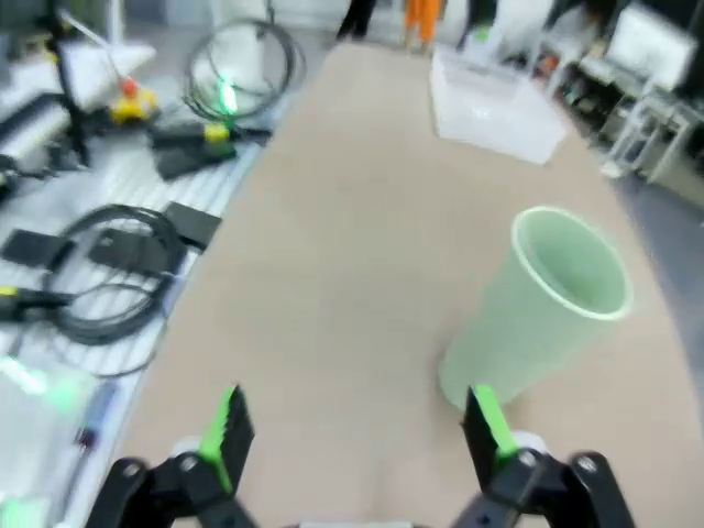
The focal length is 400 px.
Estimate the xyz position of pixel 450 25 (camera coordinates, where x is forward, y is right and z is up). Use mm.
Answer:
(3322, 959, 2487)

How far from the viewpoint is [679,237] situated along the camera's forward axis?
7.516 ft

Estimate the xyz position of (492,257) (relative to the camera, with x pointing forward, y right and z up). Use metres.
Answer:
(0.432, 0.157, 0.021)

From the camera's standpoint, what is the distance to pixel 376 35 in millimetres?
3562

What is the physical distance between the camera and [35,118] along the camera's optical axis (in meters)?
0.614

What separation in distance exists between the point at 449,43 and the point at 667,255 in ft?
9.341

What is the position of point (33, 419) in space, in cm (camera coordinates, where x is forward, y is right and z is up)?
(30.8, -34.4, -15.4)

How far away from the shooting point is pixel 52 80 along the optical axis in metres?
0.737

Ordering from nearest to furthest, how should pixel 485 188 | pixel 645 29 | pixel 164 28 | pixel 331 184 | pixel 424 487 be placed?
pixel 424 487 < pixel 331 184 < pixel 485 188 < pixel 645 29 < pixel 164 28

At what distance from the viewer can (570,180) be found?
23.56 inches

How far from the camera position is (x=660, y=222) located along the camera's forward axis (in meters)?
2.330

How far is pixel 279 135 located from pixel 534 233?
1.289 feet

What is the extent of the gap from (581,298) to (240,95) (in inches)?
30.50

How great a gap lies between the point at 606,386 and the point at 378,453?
253 mm

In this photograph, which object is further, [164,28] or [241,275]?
[164,28]

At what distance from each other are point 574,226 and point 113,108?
864 mm

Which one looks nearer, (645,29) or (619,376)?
(619,376)

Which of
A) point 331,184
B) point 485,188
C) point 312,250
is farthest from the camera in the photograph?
point 485,188

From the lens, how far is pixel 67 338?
1.372ft

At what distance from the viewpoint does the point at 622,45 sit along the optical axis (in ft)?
6.604

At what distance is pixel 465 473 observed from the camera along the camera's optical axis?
273mm

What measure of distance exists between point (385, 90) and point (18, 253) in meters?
0.699

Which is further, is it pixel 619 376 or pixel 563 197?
pixel 563 197
